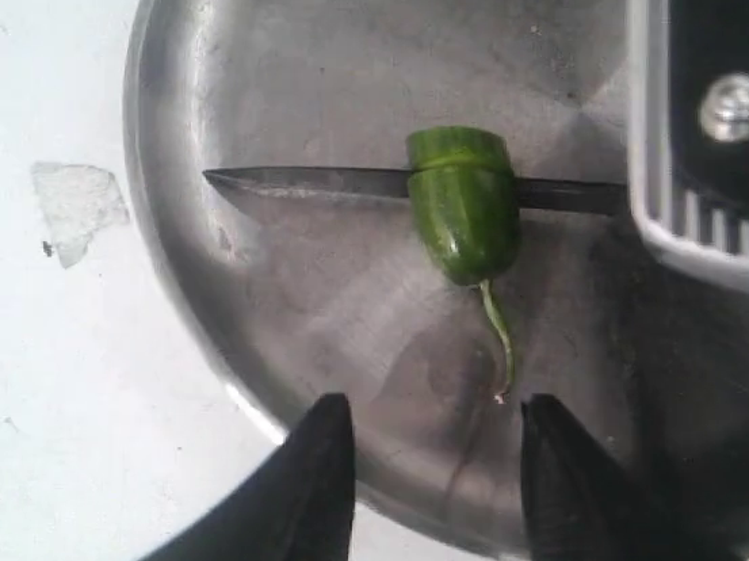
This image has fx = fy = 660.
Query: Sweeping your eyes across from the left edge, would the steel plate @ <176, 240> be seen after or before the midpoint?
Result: before
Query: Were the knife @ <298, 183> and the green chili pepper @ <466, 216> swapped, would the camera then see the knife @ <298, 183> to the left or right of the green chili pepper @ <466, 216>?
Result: right
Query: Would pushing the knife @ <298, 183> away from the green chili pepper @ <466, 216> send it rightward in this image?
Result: no
